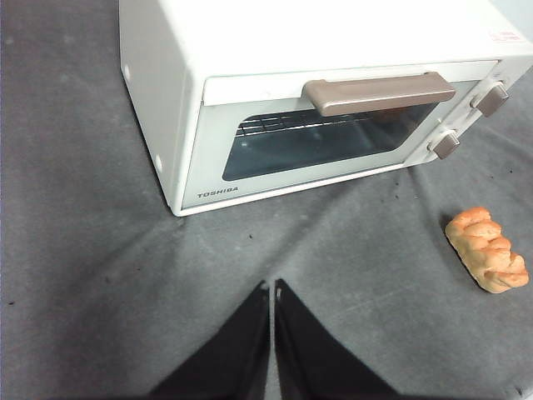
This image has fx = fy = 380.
1. How big is the bread at pixel (498, 270) along its longest side? In cm, please. Round it. Answer in a sentence.
The longest side of the bread at pixel (498, 270) is approximately 10 cm.
2. Range to the bread at pixel (498, 270)? In cm, please. Round it. Answer in a sentence.
The distance from the camera to the bread at pixel (498, 270) is 43 cm.
